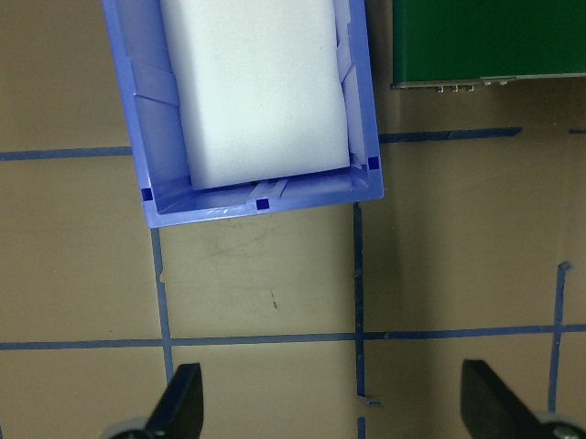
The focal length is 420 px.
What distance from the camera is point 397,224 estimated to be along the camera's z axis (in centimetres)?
49.4

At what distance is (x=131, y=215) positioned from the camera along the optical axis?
1.649 feet

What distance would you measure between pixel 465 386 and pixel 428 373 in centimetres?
43.2

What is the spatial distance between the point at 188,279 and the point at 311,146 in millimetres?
222

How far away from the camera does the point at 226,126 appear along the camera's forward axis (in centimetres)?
44.3

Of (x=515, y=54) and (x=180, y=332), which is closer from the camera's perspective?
(x=515, y=54)

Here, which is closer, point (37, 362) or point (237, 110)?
point (237, 110)

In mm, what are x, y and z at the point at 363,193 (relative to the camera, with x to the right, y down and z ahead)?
(55, -22, 347)

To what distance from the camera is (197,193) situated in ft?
1.498

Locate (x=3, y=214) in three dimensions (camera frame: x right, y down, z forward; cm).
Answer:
(-35.3, -0.7, 50.8)

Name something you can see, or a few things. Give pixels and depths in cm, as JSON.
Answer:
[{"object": "white foam liner", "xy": [261, 82], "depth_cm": 43.5}]

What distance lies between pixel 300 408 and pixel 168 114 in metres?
0.393

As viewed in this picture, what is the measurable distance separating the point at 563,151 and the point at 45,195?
59.8 cm

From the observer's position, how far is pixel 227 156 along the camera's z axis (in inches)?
17.67

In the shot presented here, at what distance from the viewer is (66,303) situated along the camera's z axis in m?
0.528

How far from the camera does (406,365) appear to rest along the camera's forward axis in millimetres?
529

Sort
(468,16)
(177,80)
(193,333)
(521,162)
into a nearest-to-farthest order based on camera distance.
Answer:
1. (468,16)
2. (177,80)
3. (521,162)
4. (193,333)

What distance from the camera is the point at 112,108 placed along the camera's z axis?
1.570ft
